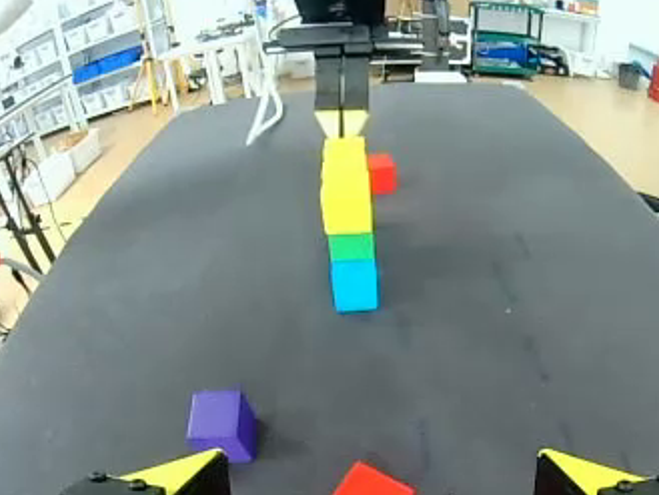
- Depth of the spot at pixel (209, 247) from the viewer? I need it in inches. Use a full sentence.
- Seen from the camera, the spot at pixel (209, 247) lies at a depth of 15.4 inches.
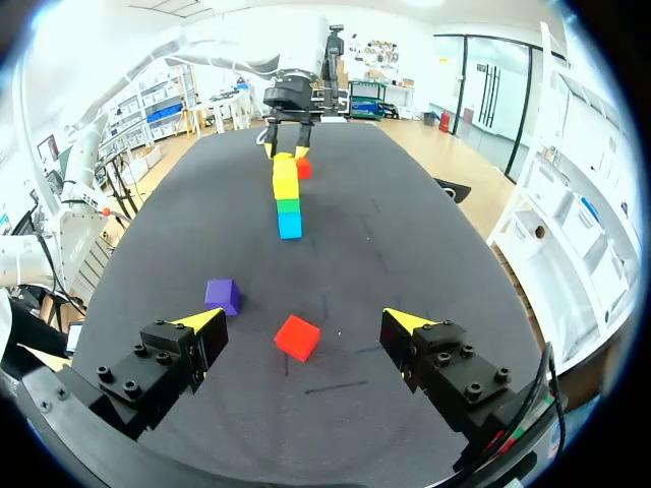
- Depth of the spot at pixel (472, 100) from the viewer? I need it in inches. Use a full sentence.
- Seen from the camera, the spot at pixel (472, 100) lies at a depth of 103.1 inches.
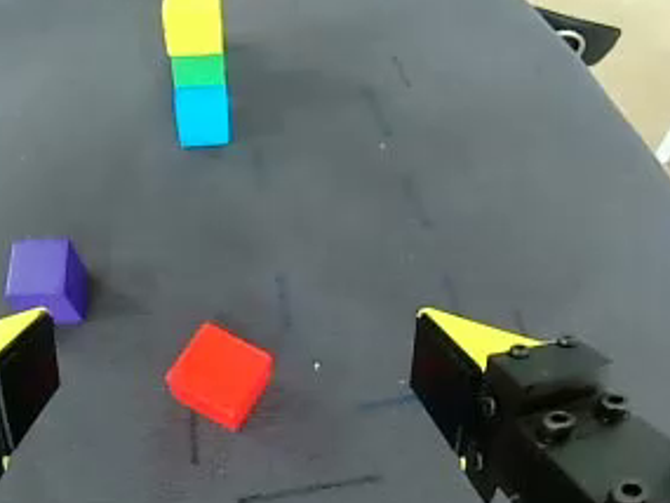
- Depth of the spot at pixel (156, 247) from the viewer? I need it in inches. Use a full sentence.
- Seen from the camera, the spot at pixel (156, 247) lies at a depth of 9.6 inches.
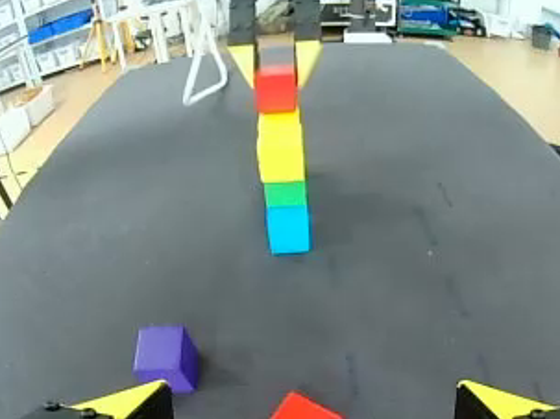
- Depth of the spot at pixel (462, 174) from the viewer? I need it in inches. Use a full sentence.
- Seen from the camera, the spot at pixel (462, 174) lies at a depth of 14.3 inches.
